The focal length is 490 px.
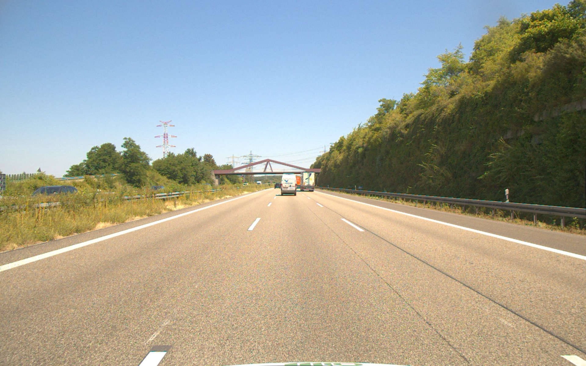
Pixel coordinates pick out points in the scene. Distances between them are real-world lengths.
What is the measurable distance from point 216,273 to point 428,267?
3.89m

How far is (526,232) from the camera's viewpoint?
16.0 meters

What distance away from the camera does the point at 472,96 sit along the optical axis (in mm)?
37082

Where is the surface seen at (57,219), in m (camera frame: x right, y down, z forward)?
(-7.68, 1.21, 15.71)

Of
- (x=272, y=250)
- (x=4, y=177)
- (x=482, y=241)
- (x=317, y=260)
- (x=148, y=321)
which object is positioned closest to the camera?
(x=148, y=321)

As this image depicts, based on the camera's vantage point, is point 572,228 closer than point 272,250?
No

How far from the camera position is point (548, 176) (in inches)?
932

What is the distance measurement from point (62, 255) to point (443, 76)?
4816cm

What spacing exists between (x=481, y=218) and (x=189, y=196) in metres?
21.9

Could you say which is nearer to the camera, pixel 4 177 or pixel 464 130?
pixel 464 130

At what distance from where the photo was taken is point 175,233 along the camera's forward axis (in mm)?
14951

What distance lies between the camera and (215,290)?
23.0ft

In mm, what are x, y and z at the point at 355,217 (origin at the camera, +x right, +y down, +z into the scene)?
(2629, 1646, 22600)

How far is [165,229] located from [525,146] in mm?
19450

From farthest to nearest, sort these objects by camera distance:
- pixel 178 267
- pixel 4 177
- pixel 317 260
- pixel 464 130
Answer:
pixel 4 177 → pixel 464 130 → pixel 317 260 → pixel 178 267

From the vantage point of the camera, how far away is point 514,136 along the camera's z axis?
29318mm

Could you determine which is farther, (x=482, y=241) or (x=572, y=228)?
(x=572, y=228)

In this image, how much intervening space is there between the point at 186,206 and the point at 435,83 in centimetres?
3098

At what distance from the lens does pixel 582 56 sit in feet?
74.4

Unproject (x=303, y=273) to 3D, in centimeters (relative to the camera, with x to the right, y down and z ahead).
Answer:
(10, 152, 843)

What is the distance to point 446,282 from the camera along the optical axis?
25.6 ft

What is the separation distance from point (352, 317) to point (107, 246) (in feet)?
25.9

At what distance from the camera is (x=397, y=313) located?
5.89m
